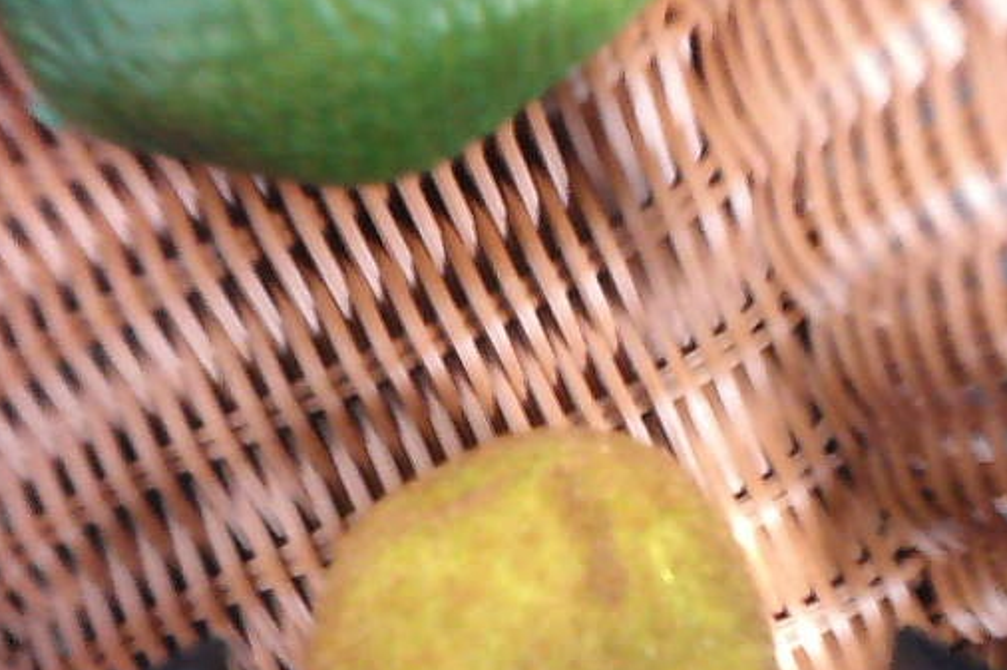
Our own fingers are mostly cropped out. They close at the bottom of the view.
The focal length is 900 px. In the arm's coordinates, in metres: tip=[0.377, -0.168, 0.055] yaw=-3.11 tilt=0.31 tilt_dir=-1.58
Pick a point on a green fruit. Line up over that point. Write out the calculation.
Green fruit: at (321, 50)
Going straight down, the gripper lands at: (572, 656)
Gap right in the picture ≈ -0.025 m
Gap up in the picture ≈ 0.070 m
Picture right, in the arm's axes = (cos(yaw), sin(yaw)) = (cos(-3.11), sin(-3.11)) = (-1.000, -0.032)
Picture up, in the arm's axes = (-sin(yaw), cos(yaw)) = (0.032, -1.000)
Move = gap right × picture right + gap up × picture up = -0.025 × (-1.000, -0.032) + 0.070 × (0.032, -1.000) = (0.027, -0.069) m
Goal = tip + move = (0.377, -0.168) + (0.027, -0.069) = (0.404, -0.237) m
Distance to move = √(0.027² + (-0.069)²) = 0.074 m
Already lined up (within 0.02 m)? 0.074 ≥ 0.02, so no
